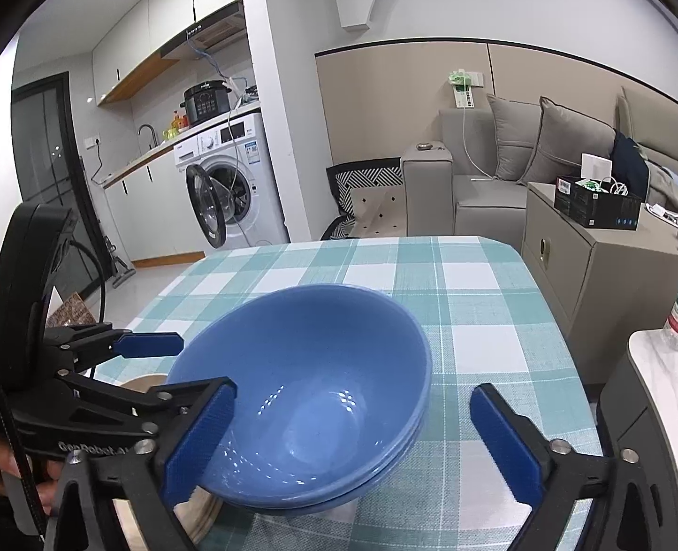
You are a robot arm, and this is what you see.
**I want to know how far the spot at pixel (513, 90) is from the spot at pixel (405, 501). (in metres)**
1.902m

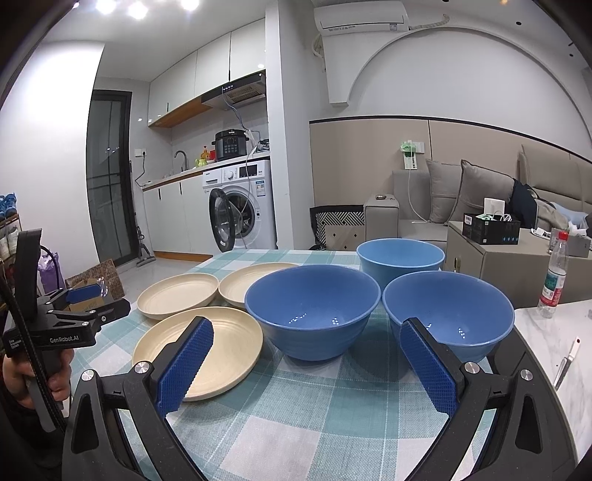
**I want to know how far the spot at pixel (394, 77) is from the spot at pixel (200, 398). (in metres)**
2.268m

